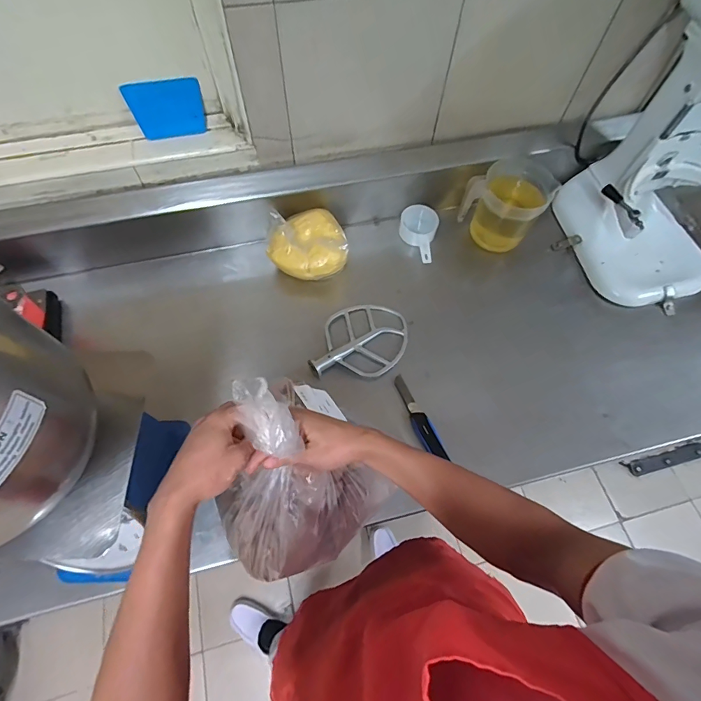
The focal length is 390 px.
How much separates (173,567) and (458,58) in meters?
0.87

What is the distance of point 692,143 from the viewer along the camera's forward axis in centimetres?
75.3

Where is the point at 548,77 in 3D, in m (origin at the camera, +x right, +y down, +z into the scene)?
(0.401, -0.552, 0.790)

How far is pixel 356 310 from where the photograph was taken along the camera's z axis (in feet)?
2.68

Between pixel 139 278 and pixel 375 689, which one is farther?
pixel 139 278

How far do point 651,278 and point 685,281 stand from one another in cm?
6.5

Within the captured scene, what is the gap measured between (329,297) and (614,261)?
629 mm

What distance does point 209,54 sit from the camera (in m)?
0.65

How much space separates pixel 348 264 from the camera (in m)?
0.91

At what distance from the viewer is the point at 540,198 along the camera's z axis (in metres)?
0.83

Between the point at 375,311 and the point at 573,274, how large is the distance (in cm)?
46.8

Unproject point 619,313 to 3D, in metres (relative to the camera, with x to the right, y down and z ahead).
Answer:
(0.584, -0.080, 0.847)

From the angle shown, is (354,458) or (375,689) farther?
(354,458)

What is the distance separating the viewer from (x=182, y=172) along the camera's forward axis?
0.76 m

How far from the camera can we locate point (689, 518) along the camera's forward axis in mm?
1406

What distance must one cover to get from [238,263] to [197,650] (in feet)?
4.03

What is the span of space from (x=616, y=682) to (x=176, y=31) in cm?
90.5

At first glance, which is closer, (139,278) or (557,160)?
(139,278)

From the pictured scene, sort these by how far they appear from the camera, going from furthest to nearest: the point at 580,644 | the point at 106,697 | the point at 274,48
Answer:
the point at 274,48
the point at 106,697
the point at 580,644

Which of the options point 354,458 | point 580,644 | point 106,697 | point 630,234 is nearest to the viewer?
point 580,644

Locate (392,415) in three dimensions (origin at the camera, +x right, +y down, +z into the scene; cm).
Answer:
(7.8, 12.1, 72.8)

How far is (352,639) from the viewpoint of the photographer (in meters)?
0.43

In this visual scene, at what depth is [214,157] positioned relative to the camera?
29.37 inches
